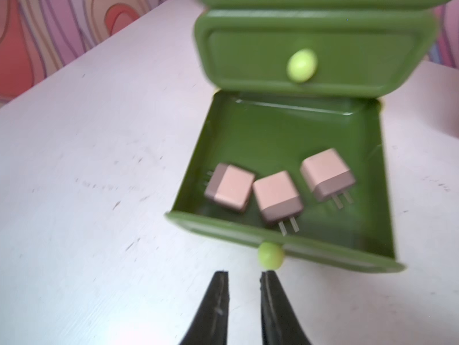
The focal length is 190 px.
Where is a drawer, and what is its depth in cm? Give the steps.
Pixel: (369, 47)
Endpoints: (199, 52), (424, 54)
Span in the image = √((424 - 199)² + (54 - 52)²) = 225 px
True span ≈ 18.4 cm
Depth = focal length × true span / span in the image = 190 × 18.4 / 225 = 15.5 cm
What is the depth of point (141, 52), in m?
0.384
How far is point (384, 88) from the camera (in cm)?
17.4
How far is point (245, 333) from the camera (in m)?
0.177
